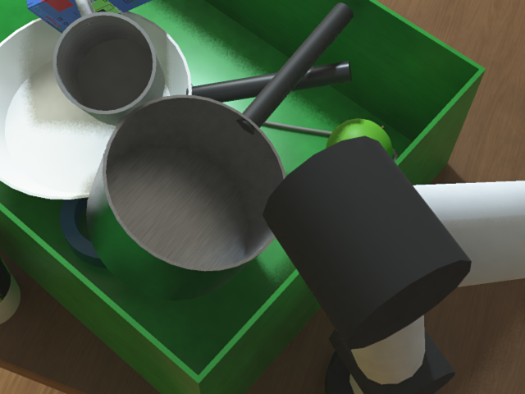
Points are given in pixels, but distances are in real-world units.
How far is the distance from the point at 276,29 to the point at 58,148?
0.289m

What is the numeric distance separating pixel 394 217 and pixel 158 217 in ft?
1.414

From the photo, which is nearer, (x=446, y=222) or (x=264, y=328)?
(x=446, y=222)

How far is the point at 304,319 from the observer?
0.808m

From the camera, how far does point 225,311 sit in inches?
32.66

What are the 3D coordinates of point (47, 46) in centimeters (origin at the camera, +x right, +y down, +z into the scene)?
(-24.3, -17.1, 92.9)

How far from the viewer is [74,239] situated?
2.755 feet

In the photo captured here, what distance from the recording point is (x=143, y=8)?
1.024 metres

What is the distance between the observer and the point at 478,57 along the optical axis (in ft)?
3.277

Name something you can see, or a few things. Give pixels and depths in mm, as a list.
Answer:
- mug (107, 65): 811 mm

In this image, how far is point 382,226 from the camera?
0.393 metres

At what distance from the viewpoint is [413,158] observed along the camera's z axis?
76.0 centimetres

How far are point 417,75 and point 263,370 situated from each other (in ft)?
1.108

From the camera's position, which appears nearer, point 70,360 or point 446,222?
point 446,222

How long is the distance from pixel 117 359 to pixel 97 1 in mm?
368

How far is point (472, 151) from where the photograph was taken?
932 millimetres

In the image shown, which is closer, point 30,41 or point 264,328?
point 264,328

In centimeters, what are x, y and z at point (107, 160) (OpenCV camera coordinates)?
(-14.5, -3.4, 76.8)
